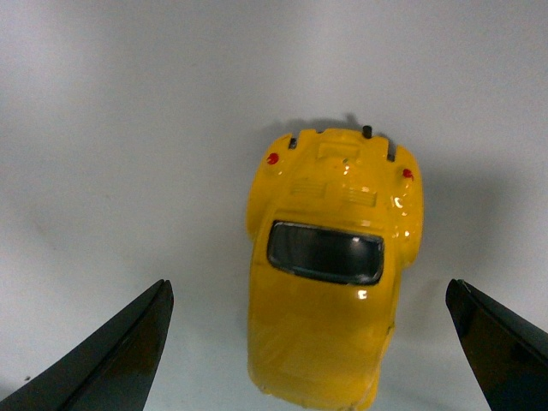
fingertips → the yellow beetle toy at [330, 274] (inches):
1
